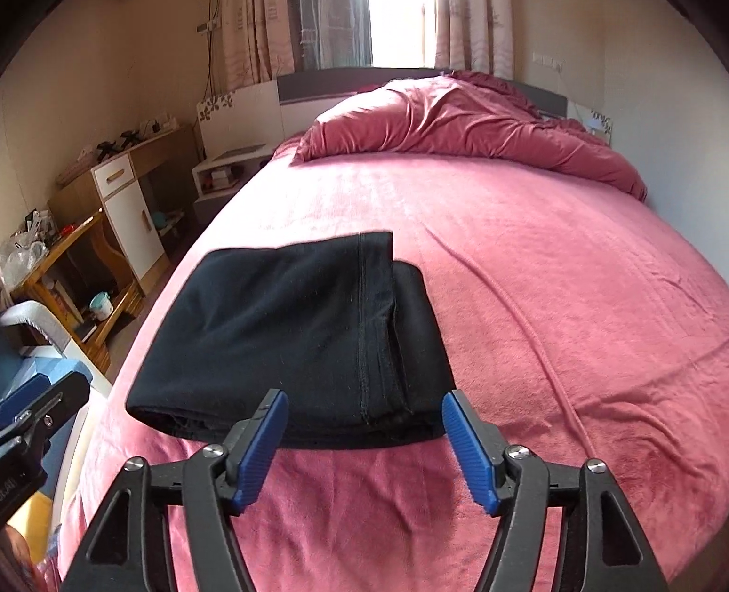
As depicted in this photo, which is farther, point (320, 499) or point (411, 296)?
point (411, 296)

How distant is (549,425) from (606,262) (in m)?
0.399

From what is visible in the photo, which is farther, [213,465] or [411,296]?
[411,296]

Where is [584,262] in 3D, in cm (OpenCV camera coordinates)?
(39.7, -6.9, 41.4)

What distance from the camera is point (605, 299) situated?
0.339m

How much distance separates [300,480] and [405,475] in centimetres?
9.0

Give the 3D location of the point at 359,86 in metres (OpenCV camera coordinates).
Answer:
(-0.025, -1.228, 1.372)

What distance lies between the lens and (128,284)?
3.562 ft

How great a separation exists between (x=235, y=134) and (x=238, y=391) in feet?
6.208

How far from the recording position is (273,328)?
0.254 meters

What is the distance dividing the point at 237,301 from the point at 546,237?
535 millimetres

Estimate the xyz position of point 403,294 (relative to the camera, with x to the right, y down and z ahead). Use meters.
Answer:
(0.036, -0.002, 0.273)

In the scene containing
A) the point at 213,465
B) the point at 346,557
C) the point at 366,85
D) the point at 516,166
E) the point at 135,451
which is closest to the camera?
the point at 213,465

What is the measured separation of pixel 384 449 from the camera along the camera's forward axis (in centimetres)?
22.6

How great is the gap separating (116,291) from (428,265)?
143.0 centimetres

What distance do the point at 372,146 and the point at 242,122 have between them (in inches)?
44.01

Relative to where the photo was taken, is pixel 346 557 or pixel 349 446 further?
pixel 349 446

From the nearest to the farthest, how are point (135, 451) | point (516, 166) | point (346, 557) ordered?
point (346, 557) → point (135, 451) → point (516, 166)

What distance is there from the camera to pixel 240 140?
156.4 cm

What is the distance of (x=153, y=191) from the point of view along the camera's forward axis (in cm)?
171.2

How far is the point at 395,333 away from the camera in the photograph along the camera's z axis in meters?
0.239

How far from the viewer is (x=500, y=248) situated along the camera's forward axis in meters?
0.443

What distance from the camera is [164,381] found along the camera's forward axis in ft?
0.670
